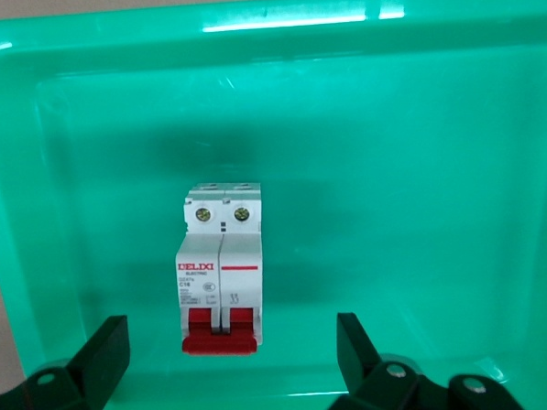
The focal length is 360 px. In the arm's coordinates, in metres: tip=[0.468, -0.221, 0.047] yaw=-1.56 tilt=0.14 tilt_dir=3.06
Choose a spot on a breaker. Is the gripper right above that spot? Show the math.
Breaker: at (220, 269)
Spot straight below the gripper: (232, 320)
Gap right in the picture ~ -0.005 m
Gap up in the picture ~ 0.030 m
Picture right, in the arm's axes = (cos(yaw), sin(yaw)) = (cos(-1.56), sin(-1.56)) = (0.011, -1.000)
Picture up, in the arm's axes = (-sin(yaw), cos(yaw)) = (1.000, 0.011)
Move = gap right * picture right + gap up * picture up = -0.005 * (0.011, -1.000) + 0.030 * (1.000, 0.011) = (0.030, 0.005) m
Goal = tip + move = (0.468, -0.221) + (0.030, 0.005) = (0.498, -0.216) m
Distance to move = sqrt(0.030**2 + 0.005**2) = 0.030 m
Lined up (within 0.02 m)? 0.030 >= 0.02, so no
